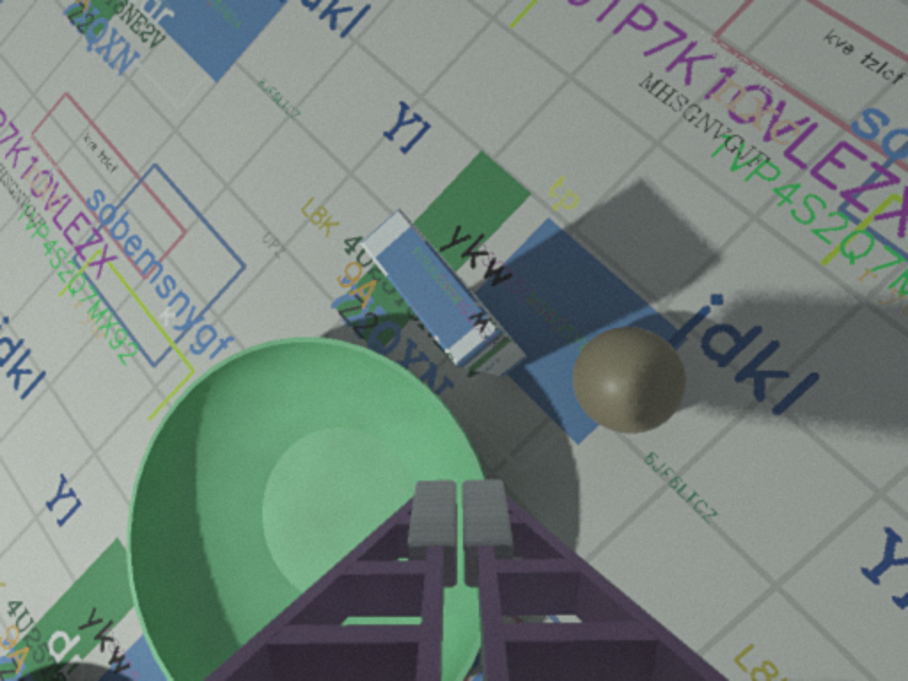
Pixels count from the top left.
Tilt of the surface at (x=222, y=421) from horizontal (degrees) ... 43
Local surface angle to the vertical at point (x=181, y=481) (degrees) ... 39
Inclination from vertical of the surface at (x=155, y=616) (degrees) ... 8
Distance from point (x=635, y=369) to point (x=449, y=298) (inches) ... 3.1
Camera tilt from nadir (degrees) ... 14
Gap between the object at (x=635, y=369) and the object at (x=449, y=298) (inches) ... 0.8
